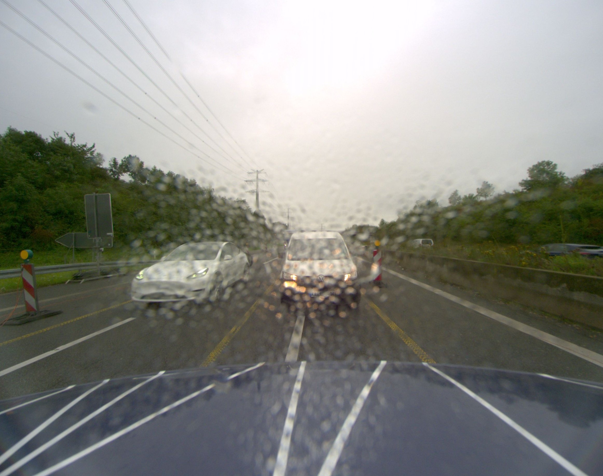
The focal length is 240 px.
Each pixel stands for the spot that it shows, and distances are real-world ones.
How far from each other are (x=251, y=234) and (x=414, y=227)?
50.9m

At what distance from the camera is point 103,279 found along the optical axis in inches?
425

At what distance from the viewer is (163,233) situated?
1251 inches

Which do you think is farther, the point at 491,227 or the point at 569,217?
the point at 491,227

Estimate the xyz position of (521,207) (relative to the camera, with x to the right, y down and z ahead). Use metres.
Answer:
(43.74, -5.96, 46.64)

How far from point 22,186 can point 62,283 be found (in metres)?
20.7

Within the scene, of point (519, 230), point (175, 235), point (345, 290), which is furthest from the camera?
point (519, 230)

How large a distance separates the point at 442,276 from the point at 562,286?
407 cm

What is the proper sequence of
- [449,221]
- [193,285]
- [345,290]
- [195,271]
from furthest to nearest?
[449,221], [195,271], [193,285], [345,290]

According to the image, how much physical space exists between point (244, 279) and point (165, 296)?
350 centimetres

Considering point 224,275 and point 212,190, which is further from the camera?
point 212,190

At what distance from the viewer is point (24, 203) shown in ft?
73.6

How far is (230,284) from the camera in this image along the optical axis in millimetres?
7107

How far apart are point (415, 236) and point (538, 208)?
95.9 ft

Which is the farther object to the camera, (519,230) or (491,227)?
(491,227)

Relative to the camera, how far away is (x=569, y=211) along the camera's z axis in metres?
38.8

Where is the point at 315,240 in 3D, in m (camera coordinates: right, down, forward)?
(0.37, 0.08, 6.43)

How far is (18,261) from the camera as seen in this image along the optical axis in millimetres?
20965

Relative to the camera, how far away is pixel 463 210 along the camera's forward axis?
62.6 metres

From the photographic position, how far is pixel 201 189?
69414mm

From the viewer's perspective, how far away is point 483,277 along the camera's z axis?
20.4 feet

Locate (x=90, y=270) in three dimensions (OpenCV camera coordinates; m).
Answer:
(-10.50, 1.61, 11.83)

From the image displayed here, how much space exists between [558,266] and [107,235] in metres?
16.0
